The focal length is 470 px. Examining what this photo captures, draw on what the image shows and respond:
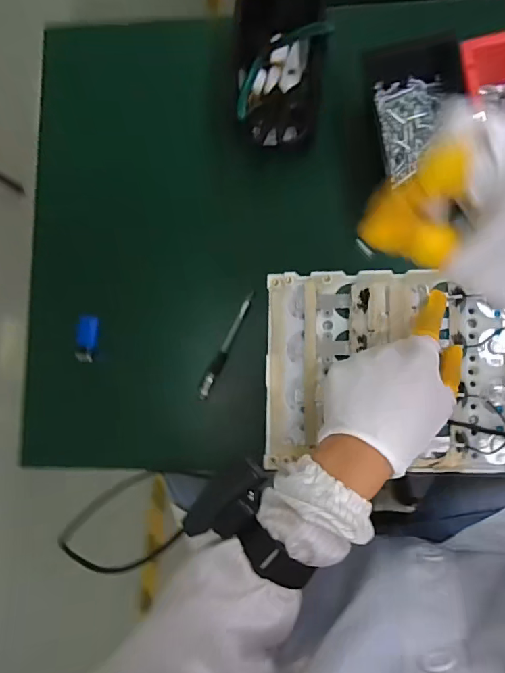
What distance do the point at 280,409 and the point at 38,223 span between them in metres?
0.470

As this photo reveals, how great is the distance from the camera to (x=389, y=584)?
1.030 ft

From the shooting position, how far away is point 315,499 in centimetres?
30.6

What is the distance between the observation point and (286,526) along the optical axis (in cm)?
31.5

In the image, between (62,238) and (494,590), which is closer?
(494,590)

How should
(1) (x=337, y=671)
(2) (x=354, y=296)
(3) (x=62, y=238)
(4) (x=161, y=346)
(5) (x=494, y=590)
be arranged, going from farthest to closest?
(4) (x=161, y=346) → (3) (x=62, y=238) → (2) (x=354, y=296) → (5) (x=494, y=590) → (1) (x=337, y=671)

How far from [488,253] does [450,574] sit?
25.0 centimetres

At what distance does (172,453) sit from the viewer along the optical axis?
81.1 centimetres

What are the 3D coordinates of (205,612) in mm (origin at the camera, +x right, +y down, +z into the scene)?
(-33, 198, 314)

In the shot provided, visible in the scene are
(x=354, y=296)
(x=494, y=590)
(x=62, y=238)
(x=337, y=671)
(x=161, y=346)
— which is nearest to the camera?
(x=337, y=671)

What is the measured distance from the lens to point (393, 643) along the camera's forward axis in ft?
0.858

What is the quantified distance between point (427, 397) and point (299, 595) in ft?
0.585

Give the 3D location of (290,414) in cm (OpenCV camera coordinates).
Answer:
(3.7, 7.4, 41.3)

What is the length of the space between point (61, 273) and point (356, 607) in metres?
0.607

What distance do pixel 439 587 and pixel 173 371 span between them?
0.627m

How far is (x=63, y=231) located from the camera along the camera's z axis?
735 mm

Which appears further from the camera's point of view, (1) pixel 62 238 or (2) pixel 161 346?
(2) pixel 161 346

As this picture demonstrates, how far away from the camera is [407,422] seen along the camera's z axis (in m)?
0.328

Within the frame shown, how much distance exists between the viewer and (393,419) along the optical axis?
32.6 centimetres

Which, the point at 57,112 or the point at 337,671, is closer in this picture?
the point at 337,671

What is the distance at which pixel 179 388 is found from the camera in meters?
0.863

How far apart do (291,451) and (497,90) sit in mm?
530

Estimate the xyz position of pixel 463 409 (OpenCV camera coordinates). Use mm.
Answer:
(186, 65, 381)
